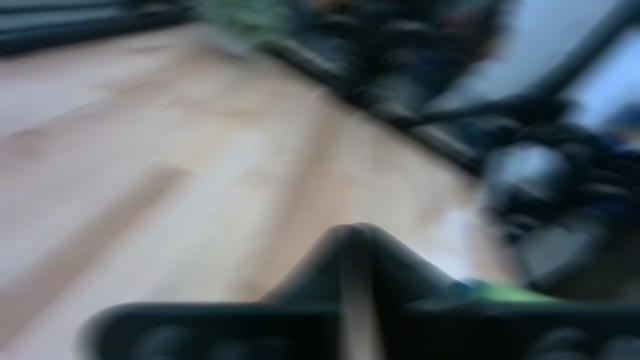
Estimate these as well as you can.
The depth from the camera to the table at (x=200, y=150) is 38.0 centimeters.
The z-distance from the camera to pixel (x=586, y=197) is 75.0 centimeters.
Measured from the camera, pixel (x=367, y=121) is 73.1 centimeters away.
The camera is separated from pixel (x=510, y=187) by 83.1 centimeters.
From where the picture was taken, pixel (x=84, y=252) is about 23.4 centimeters away.
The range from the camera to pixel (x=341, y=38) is 58.6 centimeters.
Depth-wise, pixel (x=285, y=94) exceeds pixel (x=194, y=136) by 22.6 centimeters.
